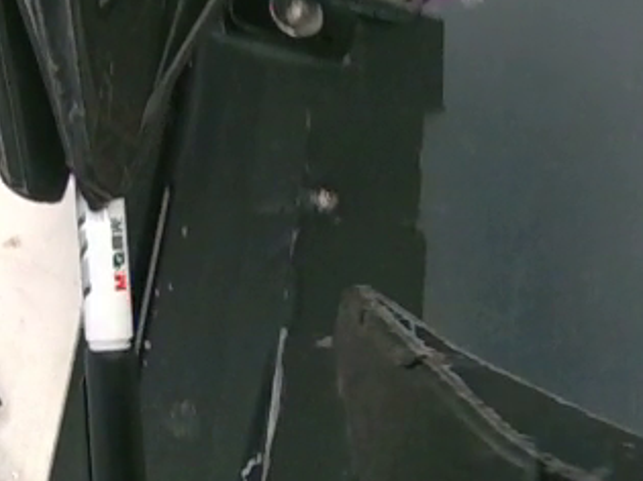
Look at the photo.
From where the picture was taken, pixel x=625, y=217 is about 20.7 in away.
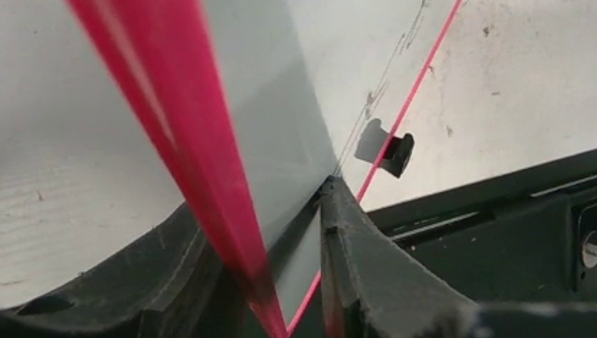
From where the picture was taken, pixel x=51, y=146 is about 9.7 in away.
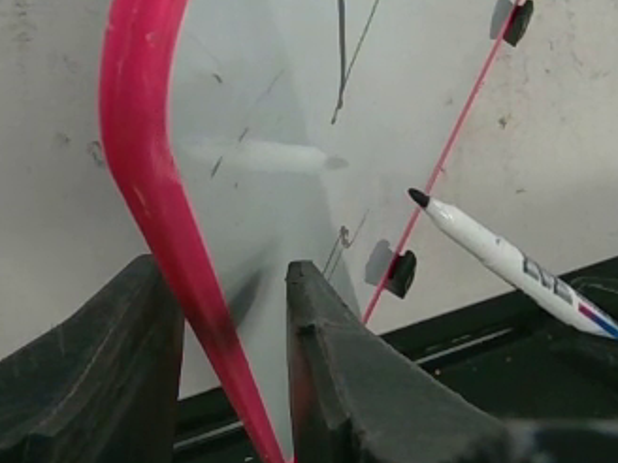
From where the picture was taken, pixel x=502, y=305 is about 18.8 in away.
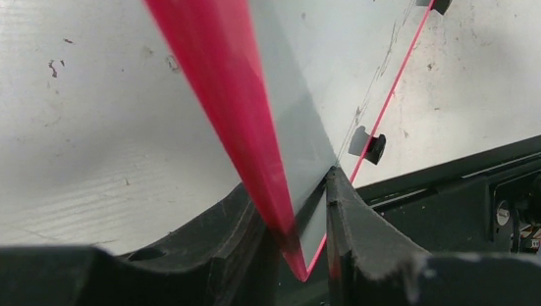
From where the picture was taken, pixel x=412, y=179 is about 15.6 in away.
